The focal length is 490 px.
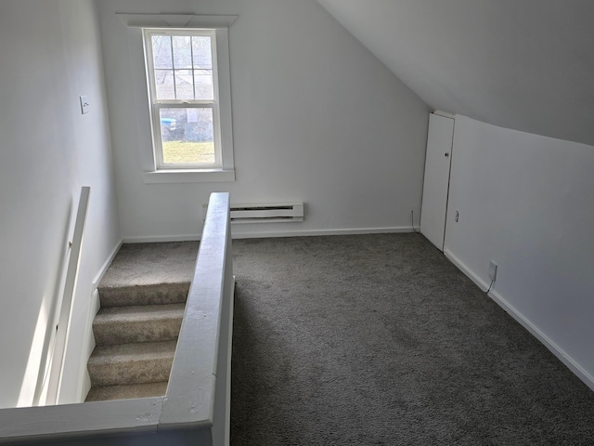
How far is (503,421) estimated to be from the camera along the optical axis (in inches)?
85.6

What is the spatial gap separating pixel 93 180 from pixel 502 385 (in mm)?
3006

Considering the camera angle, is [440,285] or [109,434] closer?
[109,434]

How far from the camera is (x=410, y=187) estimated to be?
4547mm

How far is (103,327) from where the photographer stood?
334 centimetres

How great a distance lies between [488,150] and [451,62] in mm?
937

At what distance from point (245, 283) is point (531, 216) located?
1.96 metres

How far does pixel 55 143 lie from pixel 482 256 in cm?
289

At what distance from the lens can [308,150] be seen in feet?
14.3

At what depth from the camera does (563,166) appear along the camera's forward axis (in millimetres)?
2539

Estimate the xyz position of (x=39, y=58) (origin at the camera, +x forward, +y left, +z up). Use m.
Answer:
(2.69, 1.43, 0.91)

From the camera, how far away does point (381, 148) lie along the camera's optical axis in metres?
4.41

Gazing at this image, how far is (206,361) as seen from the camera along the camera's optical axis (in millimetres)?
1330

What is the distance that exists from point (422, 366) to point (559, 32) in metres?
1.75

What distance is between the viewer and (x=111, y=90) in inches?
158

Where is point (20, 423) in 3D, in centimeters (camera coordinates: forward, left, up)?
(110, 63, -45)

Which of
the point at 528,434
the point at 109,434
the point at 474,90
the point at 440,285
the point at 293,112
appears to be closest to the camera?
the point at 109,434

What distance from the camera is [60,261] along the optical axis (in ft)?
9.41

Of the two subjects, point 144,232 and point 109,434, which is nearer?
point 109,434

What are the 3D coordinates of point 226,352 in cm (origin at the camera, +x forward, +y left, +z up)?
(225, 32, -60)

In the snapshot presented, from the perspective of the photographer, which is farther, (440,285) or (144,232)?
(144,232)

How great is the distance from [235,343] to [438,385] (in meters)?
1.14

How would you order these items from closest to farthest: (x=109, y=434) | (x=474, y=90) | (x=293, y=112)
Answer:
(x=109, y=434) < (x=474, y=90) < (x=293, y=112)
